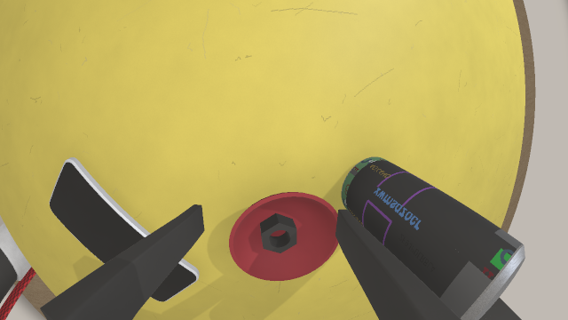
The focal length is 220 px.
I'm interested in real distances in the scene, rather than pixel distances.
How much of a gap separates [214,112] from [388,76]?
13.2cm

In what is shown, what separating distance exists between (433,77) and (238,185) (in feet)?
0.638

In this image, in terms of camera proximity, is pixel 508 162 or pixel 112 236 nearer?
pixel 112 236

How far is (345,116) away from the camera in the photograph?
15.0 cm

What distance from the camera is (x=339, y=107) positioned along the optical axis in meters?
0.147

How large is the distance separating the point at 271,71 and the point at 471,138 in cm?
24.5

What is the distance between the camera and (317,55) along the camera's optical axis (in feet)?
0.435

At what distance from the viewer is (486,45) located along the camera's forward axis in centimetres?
15.7

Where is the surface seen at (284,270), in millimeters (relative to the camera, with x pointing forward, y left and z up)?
(164, 0, -93)

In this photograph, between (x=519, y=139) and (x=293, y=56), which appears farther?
(x=519, y=139)

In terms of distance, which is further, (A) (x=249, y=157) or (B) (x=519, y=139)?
(B) (x=519, y=139)

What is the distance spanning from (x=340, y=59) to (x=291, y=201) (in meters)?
0.108

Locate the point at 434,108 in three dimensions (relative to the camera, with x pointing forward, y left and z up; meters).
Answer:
(0.165, -0.142, 0.048)

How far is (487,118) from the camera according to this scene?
0.189 metres

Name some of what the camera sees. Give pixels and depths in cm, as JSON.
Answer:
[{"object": "bowl", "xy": [309, 236], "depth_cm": 17.1}, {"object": "can", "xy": [434, 236], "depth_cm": 7.7}, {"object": "phone", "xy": [106, 224], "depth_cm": 12.9}, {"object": "nut", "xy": [280, 240], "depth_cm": 16.0}]

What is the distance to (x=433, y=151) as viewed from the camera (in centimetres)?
17.9

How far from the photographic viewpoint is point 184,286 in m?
0.162

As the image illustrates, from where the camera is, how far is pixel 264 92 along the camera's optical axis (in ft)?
0.440
